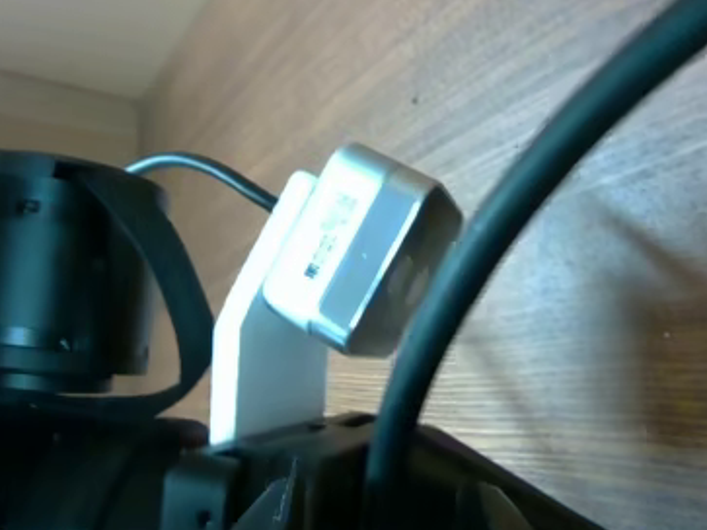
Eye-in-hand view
* **point 275,39 camera depth:** 470 mm.
* **which nearer point 345,363 or point 696,248:** Point 696,248.
* **additional distance point 137,141 beyond point 154,295:** 602 mm.
* **which nearer point 489,80 or point 569,349:** Point 569,349.
* **point-to-point distance point 569,349–point 275,39:** 340 mm.
* **dist point 345,363 to point 154,295:** 176 mm.
